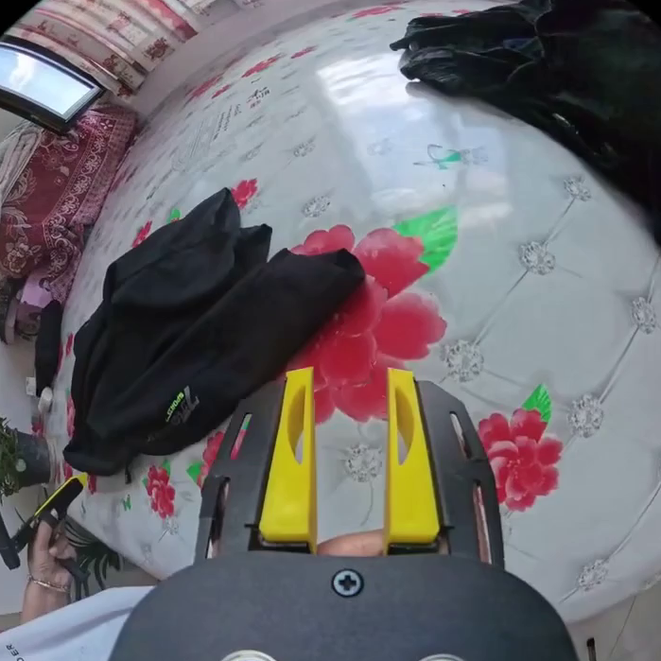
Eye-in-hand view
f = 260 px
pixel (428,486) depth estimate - 0.061 m
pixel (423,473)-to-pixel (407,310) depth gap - 0.145 m
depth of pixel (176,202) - 0.459 m
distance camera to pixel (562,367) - 0.149 m
